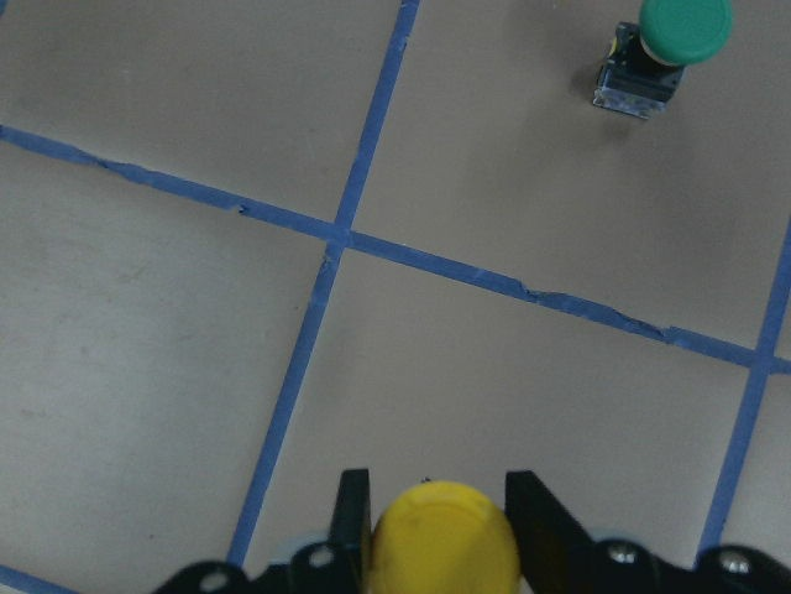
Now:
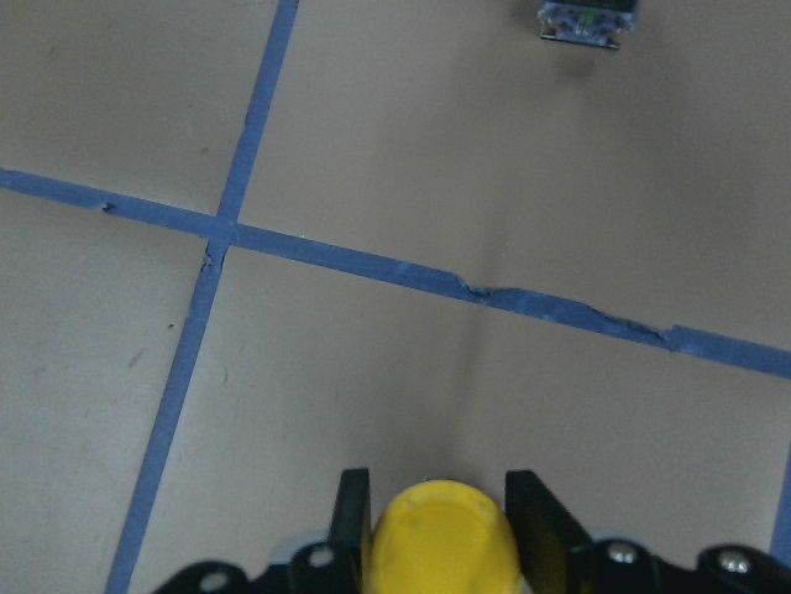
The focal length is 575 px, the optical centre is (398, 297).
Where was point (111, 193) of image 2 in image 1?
[245, 198]
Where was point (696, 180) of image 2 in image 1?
[695, 223]
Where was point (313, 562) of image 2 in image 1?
on the gripper
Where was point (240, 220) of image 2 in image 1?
[353, 228]
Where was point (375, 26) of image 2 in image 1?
[464, 80]
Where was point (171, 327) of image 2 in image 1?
[296, 309]
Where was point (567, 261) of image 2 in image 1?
[601, 276]
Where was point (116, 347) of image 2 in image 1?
[252, 321]
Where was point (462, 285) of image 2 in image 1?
[524, 289]
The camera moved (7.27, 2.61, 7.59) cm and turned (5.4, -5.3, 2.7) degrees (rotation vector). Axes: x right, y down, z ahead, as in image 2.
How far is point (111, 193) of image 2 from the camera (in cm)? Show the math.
Match in image 1: (245, 198)
Lens distortion: small
Without the rotation = (245, 198) rotated by (-5.4, 5.3, -2.7) degrees = (299, 260)
Shift in x = 299 - 111 = 188 px
Pixels from centre = 299 - 398 = -99 px
Depth = (focal length * move right - pixels from centre * move ahead) / shift = (575 * 7.27 - (-99) * 7.59) / 188 = (4180.25 - (-751.41)) / 188 = 4931.66 / 188 = 26.2 cm
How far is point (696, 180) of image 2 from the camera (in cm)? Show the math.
Match in image 1: (695, 223)
Lens distortion: small
Without the rotation = (695, 223) rotated by (-5.4, 5.3, -2.7) degrees = (760, 259)
Shift in y = 259 - 180 = 79 px
Pixels from centre = 259 - 297 = -38 px
Depth = (focal length * move down - pixels from centre * move ahead) / shift = (575 * 2.61 - (-38) * 7.59) / 79 = (1500.75 - (-288.42)) / 79 = 1789.17 / 79 = 22.6 cm
